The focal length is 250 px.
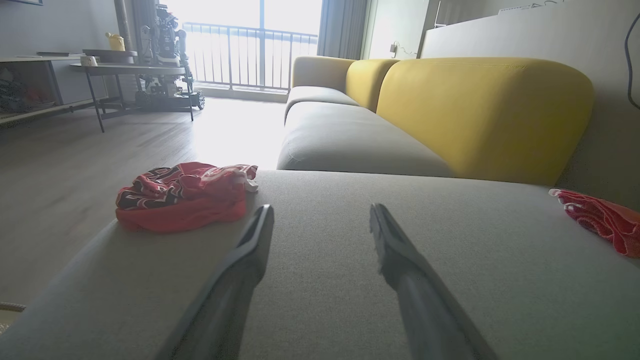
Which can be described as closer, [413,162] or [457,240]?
[457,240]

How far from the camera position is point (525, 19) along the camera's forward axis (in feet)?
2.957

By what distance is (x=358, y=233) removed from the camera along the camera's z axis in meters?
0.343

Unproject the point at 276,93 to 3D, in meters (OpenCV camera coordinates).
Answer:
(-0.583, -1.130, 3.487)

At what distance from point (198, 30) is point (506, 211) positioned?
12.894 feet

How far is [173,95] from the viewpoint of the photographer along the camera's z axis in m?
2.513

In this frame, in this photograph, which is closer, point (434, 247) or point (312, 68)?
point (434, 247)

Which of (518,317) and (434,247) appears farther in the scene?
(434,247)

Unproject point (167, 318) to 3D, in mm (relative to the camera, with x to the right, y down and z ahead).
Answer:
(-141, 136, 225)

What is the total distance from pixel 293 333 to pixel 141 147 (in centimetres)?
177.4

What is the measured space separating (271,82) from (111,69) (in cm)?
217.3

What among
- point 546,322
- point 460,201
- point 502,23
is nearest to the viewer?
point 546,322

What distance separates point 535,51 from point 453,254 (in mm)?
982

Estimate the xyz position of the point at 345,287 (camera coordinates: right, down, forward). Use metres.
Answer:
(0.030, 0.124, 0.266)

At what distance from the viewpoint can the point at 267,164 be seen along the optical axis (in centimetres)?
148.9

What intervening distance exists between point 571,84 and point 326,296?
2.744ft

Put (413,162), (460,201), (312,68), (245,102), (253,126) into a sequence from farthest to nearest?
(245,102) → (312,68) → (253,126) → (413,162) → (460,201)

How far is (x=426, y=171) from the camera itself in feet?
2.532

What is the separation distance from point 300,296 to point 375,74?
5.539 feet

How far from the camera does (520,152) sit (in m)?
0.677

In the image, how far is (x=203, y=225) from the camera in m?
0.342

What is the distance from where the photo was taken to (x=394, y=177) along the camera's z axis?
1.741ft

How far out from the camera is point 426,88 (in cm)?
102.3
